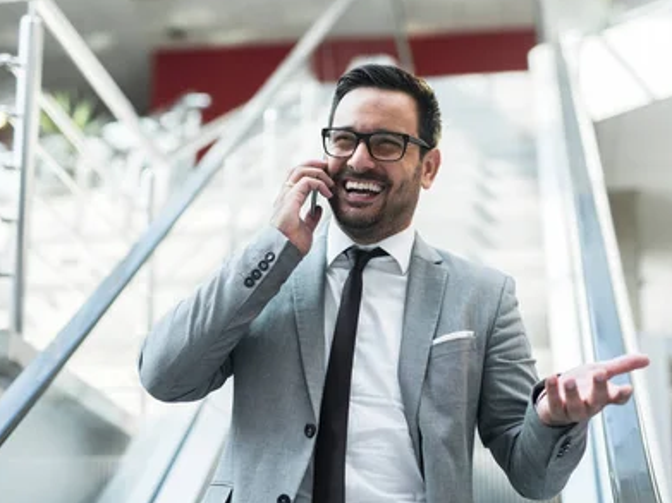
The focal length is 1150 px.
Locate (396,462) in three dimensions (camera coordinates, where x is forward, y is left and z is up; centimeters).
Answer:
(178, -9, -33)

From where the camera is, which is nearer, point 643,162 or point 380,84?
point 380,84

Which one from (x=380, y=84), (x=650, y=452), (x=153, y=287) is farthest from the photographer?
(x=153, y=287)

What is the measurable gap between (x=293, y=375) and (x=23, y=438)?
0.96 m

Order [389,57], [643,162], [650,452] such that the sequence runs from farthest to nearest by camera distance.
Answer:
[389,57] > [643,162] > [650,452]

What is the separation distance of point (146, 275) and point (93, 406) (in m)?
0.58

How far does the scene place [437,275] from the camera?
6.42 feet

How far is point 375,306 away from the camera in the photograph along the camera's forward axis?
6.37ft

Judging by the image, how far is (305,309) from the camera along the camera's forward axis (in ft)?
6.20

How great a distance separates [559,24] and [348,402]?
266 inches

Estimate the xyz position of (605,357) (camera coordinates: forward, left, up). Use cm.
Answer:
(286, -68, -27)

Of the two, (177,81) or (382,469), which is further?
(177,81)

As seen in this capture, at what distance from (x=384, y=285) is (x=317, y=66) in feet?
24.0

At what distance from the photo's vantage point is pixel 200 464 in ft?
10.2

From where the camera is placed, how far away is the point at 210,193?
443 centimetres

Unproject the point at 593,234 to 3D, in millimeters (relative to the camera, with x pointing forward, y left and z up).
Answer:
(3587, -812, 54)

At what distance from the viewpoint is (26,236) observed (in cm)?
360

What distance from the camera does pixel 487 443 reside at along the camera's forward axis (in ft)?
6.34

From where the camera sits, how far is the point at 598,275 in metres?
3.29

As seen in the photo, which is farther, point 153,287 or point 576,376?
point 153,287

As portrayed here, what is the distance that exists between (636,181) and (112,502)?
6.78 m

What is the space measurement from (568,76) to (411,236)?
4.21 metres

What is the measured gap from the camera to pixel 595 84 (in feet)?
25.7
